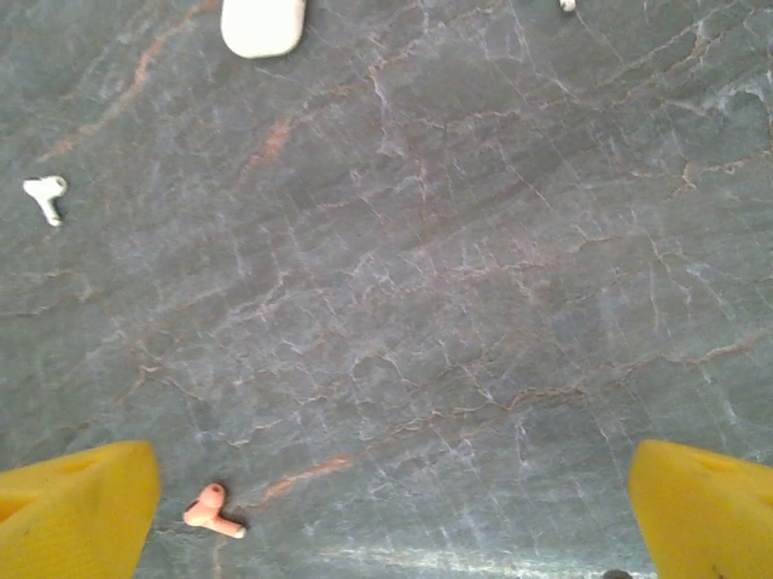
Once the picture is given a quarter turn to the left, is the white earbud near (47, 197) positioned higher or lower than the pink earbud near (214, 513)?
lower
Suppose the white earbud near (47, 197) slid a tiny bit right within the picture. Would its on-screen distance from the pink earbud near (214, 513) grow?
no
